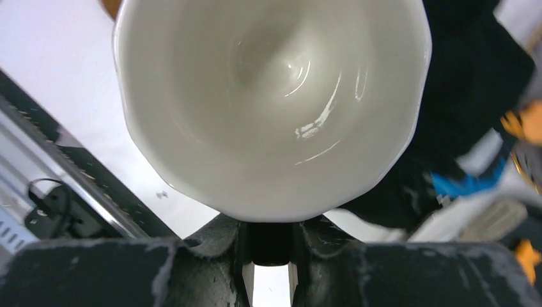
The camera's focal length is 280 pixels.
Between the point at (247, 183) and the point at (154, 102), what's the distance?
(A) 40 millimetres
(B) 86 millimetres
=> (A)
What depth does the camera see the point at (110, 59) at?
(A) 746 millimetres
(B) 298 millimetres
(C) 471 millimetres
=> (B)
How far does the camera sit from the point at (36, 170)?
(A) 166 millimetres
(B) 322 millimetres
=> (B)
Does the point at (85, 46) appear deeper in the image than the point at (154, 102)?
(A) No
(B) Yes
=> (B)
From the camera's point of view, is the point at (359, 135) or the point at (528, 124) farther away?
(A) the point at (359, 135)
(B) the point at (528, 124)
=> (B)
